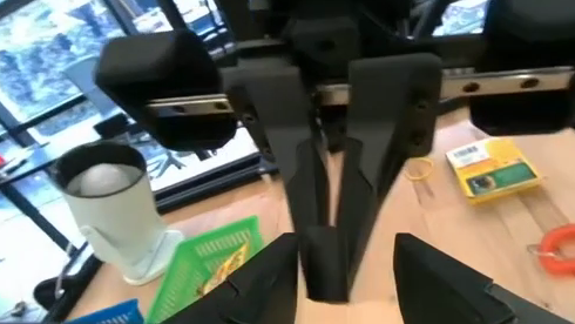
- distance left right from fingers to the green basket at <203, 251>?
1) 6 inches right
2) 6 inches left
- 2)
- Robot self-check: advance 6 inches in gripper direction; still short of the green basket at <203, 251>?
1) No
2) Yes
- 2)
